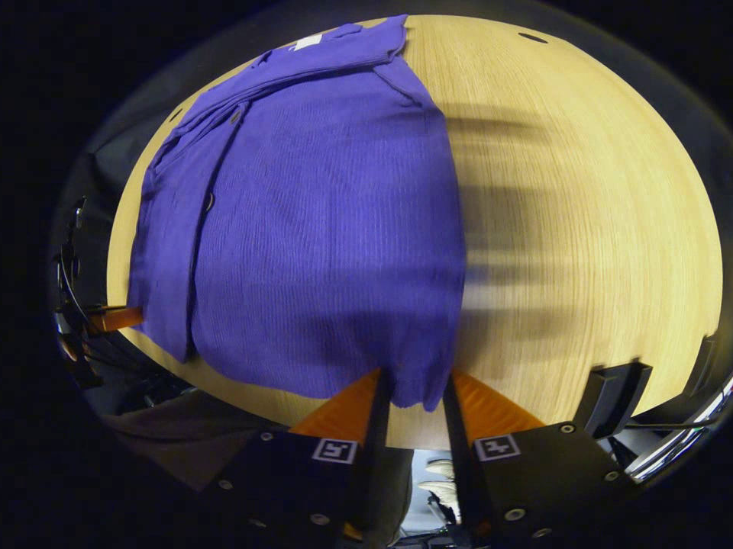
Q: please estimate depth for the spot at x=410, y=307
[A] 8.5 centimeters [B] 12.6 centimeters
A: B
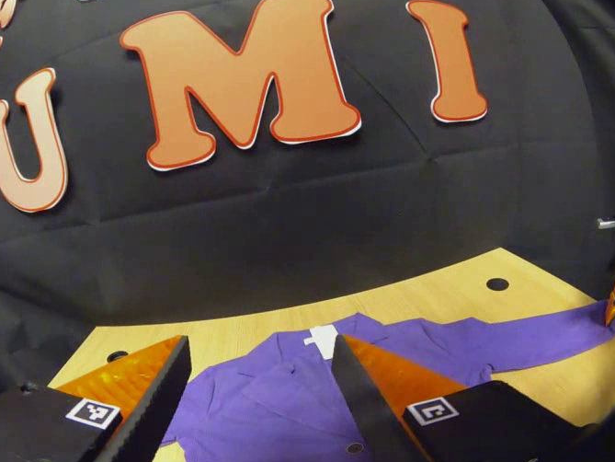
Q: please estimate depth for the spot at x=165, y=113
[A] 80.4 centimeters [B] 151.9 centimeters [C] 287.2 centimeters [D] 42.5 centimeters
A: D
